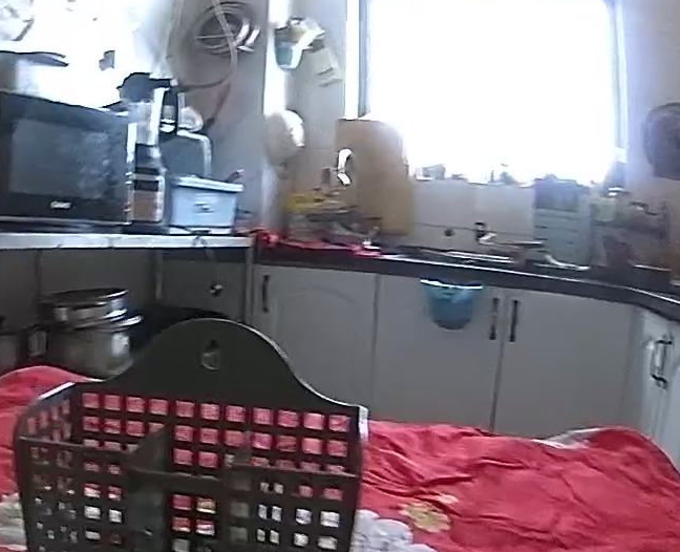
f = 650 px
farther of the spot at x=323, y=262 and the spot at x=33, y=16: spot at x=323, y=262
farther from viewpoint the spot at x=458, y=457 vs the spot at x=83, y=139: spot at x=83, y=139
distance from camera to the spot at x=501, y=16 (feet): 8
